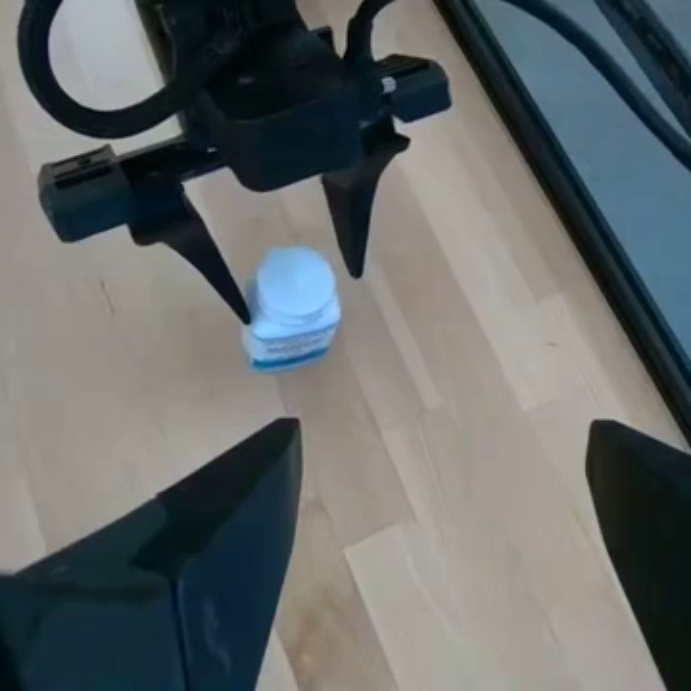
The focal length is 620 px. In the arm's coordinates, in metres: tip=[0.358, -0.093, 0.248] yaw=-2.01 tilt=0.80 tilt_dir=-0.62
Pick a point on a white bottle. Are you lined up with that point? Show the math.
White bottle: at (292, 294)
Spot straight below the gripper: (315, 566)
Error right in the picture ≈ -0.024 m
Error up in the picture ≈ 0.120 m
Picture right, in the arm's axes = (cos(yaw), sin(yaw)) = (cos(-2.01), sin(-2.01)) = (-0.425, -0.905)
Picture up, in the arm's axes = (-sin(yaw), cos(yaw)) = (0.905, -0.425)
Move = error right * picture right + error up * picture up = -0.024 * (-0.425, -0.905) + 0.120 * (0.905, -0.425) = (0.119, -0.029) m
Goal = tip + move = (0.358, -0.093) + (0.119, -0.029) = (0.477, -0.122) m
Distance to move = sqrt(0.119^2 + (-0.029)^2) = 0.122 m
Lined up (within 0.02 m)? 0.122 >= 0.02, so no
